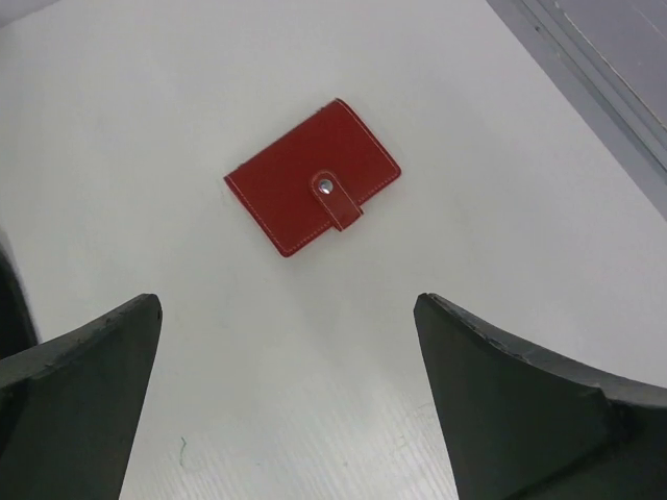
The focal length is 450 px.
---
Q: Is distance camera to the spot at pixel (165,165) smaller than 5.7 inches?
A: nope
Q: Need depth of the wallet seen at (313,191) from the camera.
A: 12.3 inches
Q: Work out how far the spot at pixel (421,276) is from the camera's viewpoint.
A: 12.6 inches
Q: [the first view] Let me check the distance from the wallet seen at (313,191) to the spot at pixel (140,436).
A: 7.9 inches
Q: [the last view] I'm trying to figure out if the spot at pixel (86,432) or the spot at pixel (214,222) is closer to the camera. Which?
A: the spot at pixel (86,432)
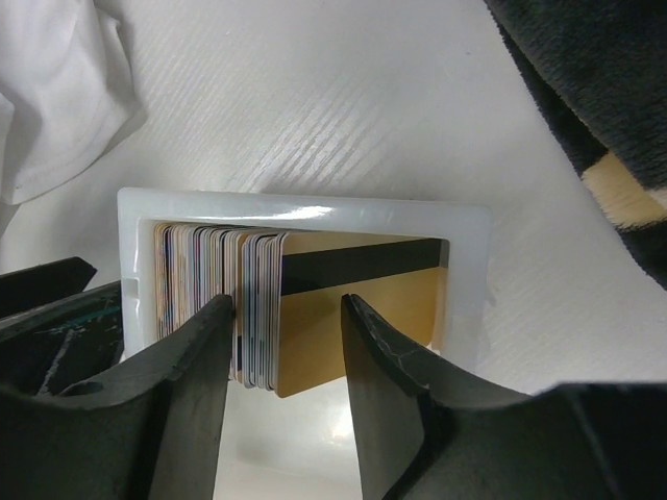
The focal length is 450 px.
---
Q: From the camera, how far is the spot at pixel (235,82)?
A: 8.3 inches
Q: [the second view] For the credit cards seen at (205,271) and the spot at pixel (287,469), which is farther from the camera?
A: the spot at pixel (287,469)
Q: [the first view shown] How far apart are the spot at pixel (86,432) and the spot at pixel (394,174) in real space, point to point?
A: 10.5 inches
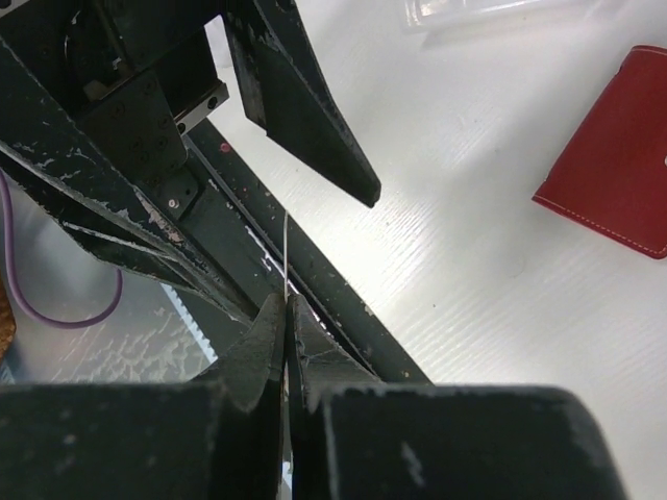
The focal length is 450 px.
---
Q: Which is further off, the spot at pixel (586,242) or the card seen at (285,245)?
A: the card seen at (285,245)
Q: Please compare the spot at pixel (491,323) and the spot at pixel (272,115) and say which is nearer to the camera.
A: the spot at pixel (272,115)
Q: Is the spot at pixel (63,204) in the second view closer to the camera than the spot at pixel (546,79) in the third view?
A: yep
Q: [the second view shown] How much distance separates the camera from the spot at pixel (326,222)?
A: 5.4 inches
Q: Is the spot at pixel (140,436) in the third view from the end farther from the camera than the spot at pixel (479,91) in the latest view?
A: nope
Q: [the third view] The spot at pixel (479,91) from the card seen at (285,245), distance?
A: 7.7 inches
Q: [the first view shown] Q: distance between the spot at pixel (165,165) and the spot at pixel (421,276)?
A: 8.2 inches
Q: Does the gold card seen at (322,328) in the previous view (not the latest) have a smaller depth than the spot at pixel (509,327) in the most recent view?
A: yep
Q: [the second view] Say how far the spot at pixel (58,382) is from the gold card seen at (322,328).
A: 4.2 inches
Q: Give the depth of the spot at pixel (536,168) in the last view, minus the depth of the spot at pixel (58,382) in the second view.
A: 6.1 inches
